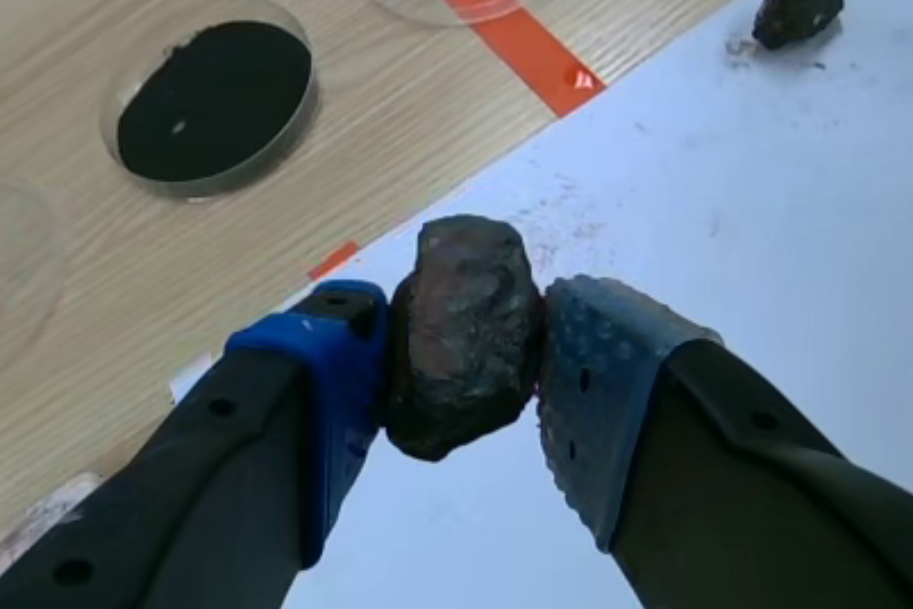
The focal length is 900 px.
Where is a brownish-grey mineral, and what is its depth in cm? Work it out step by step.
Position in the image: (471, 305)
Edges: (461, 443), (472, 216)
Apparent span = √((472 - 461)² + (443 - 216)²) = 227 px
Physical span ≈ 3.3 cm
Depth = focal length × physical span / apparent span = 900 × 3.3 / 227 = 13.1 cm
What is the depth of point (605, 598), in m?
0.238
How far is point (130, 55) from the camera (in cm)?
37.4
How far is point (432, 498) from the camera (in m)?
0.261
